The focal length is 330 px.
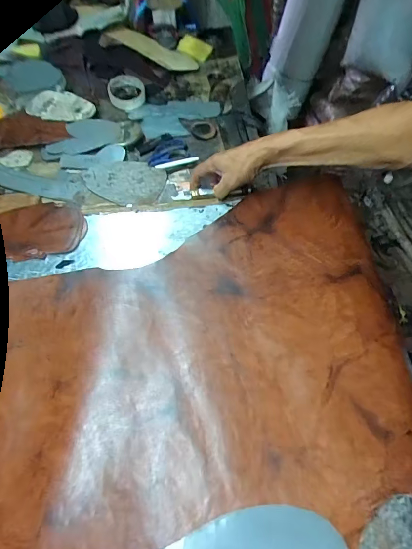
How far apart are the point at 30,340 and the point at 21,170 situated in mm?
389

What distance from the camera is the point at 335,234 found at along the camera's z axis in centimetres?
50.3

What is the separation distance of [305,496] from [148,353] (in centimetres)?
24.0

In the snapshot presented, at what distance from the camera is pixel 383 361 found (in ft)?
1.351

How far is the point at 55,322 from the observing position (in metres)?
0.466

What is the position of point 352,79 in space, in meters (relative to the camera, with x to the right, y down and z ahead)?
(0.742, -0.987, 1.682)

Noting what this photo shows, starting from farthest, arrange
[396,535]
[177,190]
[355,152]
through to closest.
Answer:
[177,190] → [355,152] → [396,535]

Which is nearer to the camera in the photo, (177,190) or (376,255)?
(177,190)

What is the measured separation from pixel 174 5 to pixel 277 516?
1.137 m

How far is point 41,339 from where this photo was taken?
0.454 m

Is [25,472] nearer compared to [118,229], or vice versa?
[25,472]

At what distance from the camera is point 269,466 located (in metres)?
0.365

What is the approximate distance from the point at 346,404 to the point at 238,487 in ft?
0.504

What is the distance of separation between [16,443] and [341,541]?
0.370 m

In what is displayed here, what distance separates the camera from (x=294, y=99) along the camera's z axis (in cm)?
102.4

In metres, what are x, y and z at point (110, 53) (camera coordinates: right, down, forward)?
(-0.235, -0.548, 0.822)

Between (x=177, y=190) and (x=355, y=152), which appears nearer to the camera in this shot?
(x=355, y=152)

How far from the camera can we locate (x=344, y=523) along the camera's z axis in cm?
33.9

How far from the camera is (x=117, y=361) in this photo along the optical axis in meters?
0.431

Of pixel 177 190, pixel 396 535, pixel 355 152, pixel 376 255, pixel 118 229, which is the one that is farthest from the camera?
pixel 376 255

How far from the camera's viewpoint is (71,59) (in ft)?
2.610

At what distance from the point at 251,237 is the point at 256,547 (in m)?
0.380

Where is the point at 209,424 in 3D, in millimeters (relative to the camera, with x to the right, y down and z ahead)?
(4, 177, 390)
